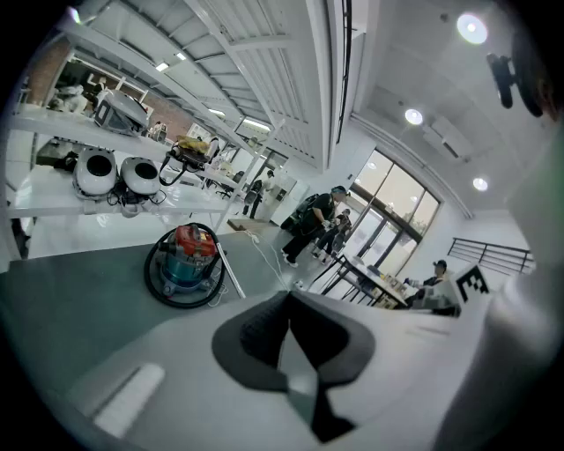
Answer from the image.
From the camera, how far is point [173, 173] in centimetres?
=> 127 cm
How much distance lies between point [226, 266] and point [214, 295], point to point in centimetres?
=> 29 cm
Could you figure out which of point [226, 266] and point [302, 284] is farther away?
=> point [302, 284]
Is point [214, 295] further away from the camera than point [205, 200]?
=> nope
